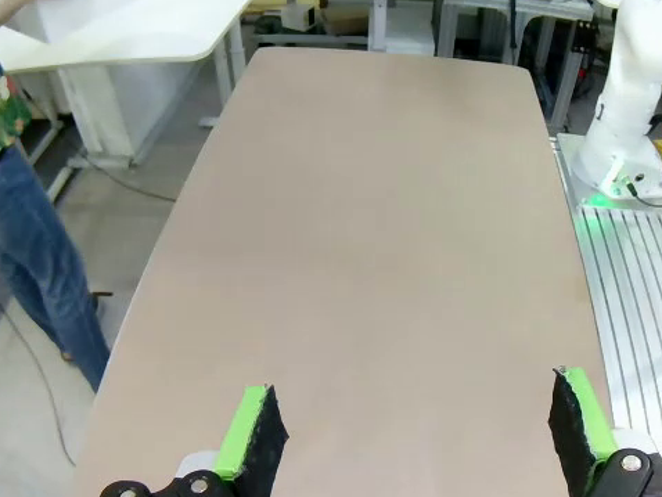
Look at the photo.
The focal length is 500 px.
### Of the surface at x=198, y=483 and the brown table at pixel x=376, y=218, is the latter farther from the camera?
Yes

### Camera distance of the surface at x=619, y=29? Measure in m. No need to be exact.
0.76 m

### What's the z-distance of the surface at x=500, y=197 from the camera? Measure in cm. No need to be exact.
74 cm

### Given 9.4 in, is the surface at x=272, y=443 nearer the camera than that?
Yes

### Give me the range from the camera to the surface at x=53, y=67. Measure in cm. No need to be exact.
114 cm

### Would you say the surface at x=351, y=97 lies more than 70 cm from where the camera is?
Yes

